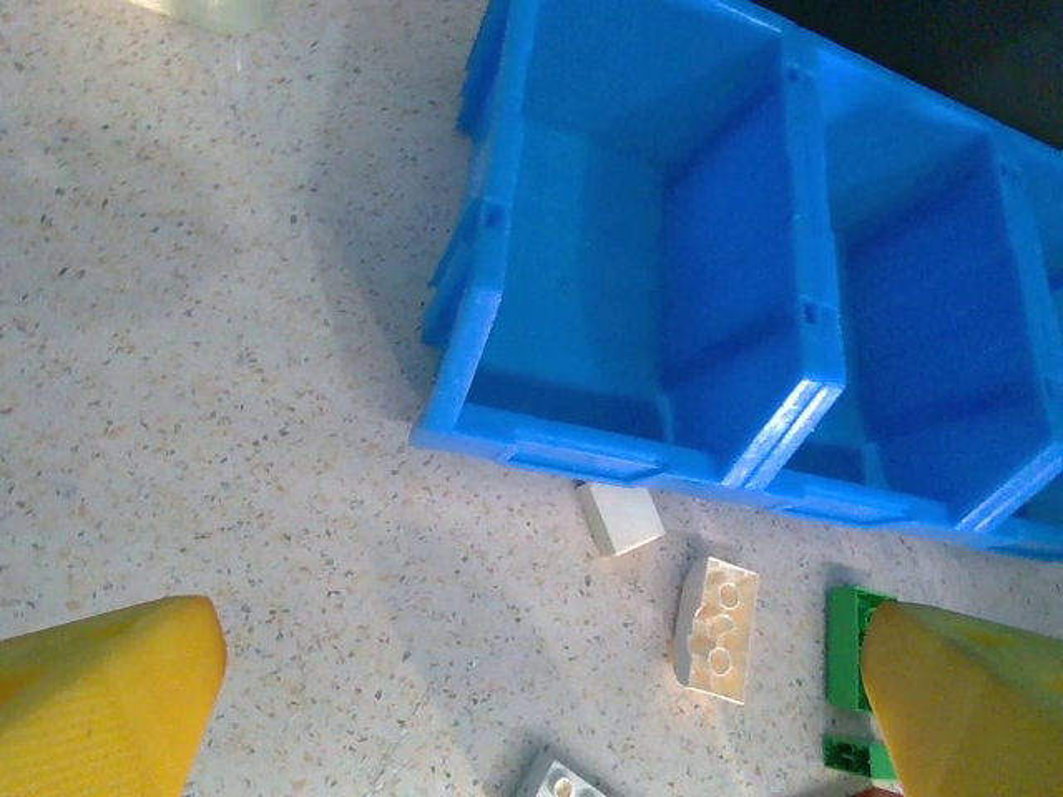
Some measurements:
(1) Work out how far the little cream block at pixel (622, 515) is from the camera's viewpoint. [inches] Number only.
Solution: 12.7
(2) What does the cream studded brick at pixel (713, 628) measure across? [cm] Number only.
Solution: 3.8
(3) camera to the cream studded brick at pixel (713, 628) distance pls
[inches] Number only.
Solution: 12.5
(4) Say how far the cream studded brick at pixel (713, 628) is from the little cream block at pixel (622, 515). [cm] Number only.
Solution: 7.1
